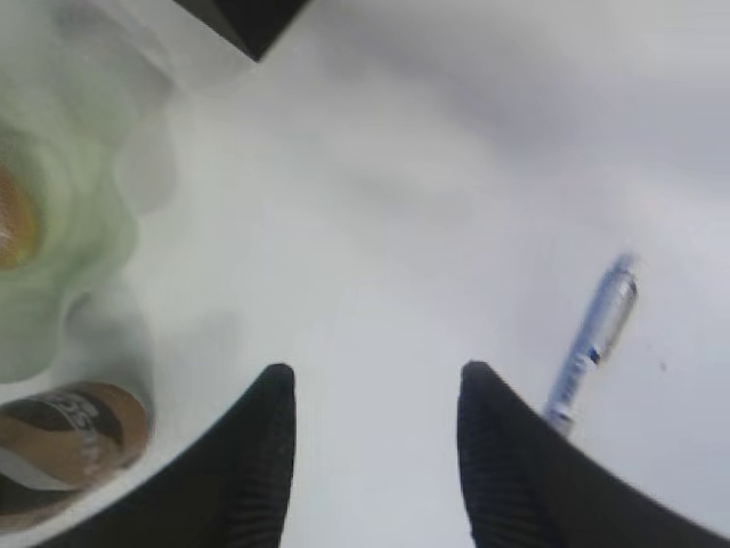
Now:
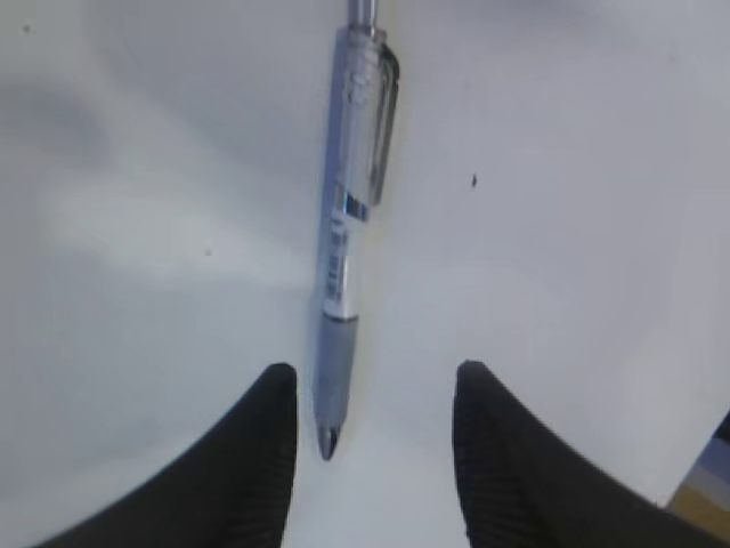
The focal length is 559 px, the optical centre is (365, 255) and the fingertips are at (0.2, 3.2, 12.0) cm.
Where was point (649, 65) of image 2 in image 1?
out of view
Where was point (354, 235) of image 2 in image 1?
[588, 370]
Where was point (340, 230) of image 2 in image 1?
[581, 365]
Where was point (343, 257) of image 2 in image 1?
[578, 381]
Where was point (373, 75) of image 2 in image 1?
[625, 294]
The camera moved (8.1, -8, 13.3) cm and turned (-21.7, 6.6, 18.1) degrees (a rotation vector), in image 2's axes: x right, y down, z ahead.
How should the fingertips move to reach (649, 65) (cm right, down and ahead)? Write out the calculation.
Match in image 1: out of view, so can't triangulate
Depth ≈ 16.7 cm
Right of the camera = (x - centre x) * depth / focal length = (649 - 365) * 16.7 / 559 = 8.5 cm
Down from the camera = (y - centre y) * depth / focal length = (65 - 255) * 16.7 / 559 = -5.7 cm
From the fingertips = (right, down, depth) - fingertips = (8.5, -5.7, 16.7) - (0.2, 3.2, 12.0) = (8.3, -8.9, 4.7) cm
Between the fingers? no
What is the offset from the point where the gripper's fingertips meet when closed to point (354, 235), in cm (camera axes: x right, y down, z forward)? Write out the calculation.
Match in image 1: (588, 370)
Lens distortion: small
Without the rotation = (588, 370) rotated by (21.7, -6.6, -18.1) degrees = (510, 95)
Disparity in x = 510 - 354 = 156 px
Pixels from centre = 510 - 365 = 145 px
Depth = (focal length * move right - pixels from centre * move ahead) / disparity = (559 * 8.1 - 145 * 13.3) / 156 = (4527.9 - 1928.5) / 156 = 2599.4 / 156 = 16.7 cm
Right of the camera = (x - centre x) * depth / focal length = (354 - 365) * 16.7 / 559 = -0.3 cm
Down from the camera = (y - centre y) * depth / focal length = (235 - 255) * 16.7 / 559 = -0.6 cm
From the fingertips = (right, down, depth) - fingertips = (-0.3, -0.6, 16.7) - (0.2, 3.2, 12.0) = (-0.5, -3.8, 4.7) cm
Between the fingers? no
